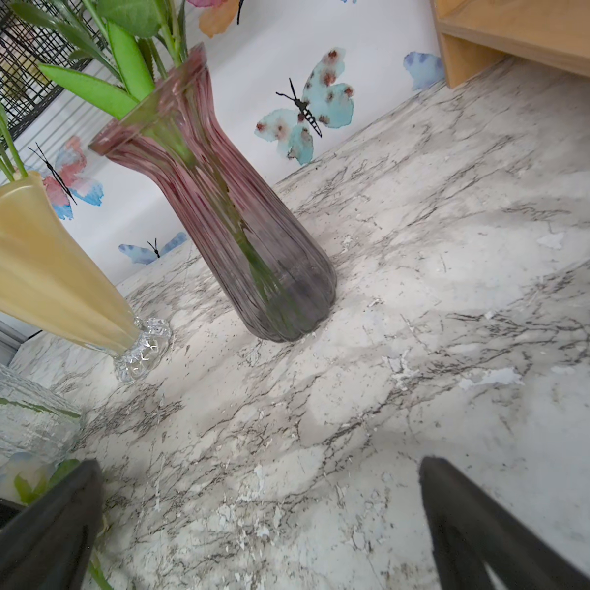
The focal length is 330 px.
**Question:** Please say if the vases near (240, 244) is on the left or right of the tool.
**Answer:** Left.

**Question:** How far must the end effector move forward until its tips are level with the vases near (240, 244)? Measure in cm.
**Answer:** 18.0 cm.

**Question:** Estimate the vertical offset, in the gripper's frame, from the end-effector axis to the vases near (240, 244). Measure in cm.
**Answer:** 0.6 cm up.

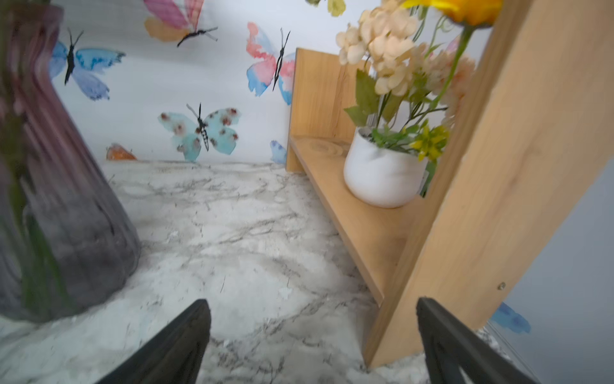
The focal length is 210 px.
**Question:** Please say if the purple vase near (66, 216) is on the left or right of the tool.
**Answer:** Left.

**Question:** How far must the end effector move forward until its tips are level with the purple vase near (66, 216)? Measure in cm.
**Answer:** 6.8 cm.

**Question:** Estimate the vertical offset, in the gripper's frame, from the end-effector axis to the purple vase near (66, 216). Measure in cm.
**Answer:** 0.2 cm up.

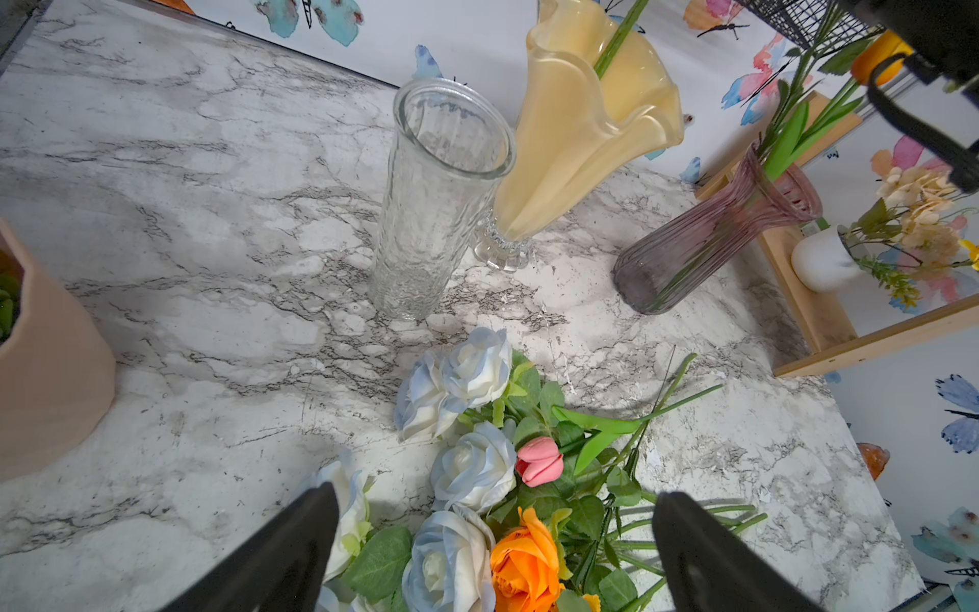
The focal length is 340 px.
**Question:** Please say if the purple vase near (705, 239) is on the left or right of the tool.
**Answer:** Right.

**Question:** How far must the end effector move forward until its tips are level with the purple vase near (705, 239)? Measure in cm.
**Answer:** 31.1 cm.

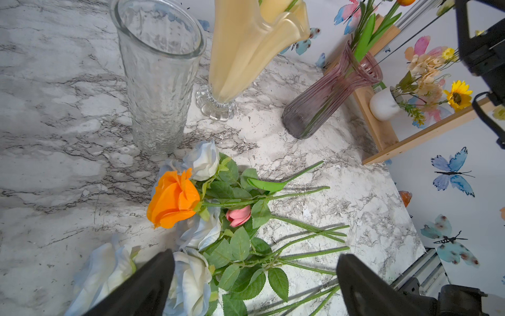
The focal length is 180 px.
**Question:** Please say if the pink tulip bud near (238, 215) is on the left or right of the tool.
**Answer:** Left.

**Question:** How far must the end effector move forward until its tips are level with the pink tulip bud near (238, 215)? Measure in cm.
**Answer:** 13.1 cm.

